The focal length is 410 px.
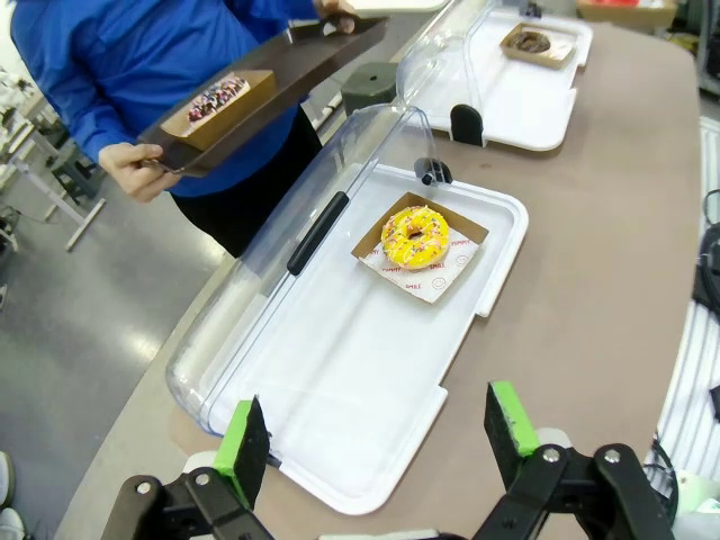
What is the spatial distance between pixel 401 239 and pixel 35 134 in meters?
4.678

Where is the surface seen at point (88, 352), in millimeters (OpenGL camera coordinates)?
(-1562, -445, -1960)

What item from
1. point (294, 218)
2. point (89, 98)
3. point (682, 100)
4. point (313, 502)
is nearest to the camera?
point (294, 218)

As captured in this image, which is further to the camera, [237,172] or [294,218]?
[237,172]

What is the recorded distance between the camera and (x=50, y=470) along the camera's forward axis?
163.1cm

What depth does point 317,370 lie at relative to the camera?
0.513 m

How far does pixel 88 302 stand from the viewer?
2168mm

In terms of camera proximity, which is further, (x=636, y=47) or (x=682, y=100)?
(x=636, y=47)

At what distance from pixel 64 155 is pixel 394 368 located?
3572 mm

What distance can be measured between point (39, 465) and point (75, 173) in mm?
2245

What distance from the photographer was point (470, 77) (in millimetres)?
567

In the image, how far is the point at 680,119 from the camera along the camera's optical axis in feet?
1.760

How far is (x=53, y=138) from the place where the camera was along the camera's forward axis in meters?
3.618

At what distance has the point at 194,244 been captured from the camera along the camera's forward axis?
2.101 meters

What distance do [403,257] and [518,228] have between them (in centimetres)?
15.8

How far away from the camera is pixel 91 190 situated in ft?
9.170

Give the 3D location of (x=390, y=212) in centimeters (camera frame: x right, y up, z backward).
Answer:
(4.5, 9.0, -57.3)

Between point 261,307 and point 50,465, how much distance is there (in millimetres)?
2361

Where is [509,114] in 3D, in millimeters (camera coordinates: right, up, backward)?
(261, 281, -639)

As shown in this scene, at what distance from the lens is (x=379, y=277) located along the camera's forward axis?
555mm

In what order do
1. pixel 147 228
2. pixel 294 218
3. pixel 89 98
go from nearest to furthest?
pixel 294 218 < pixel 89 98 < pixel 147 228

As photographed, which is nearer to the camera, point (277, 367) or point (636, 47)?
point (277, 367)

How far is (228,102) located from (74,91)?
29.6cm
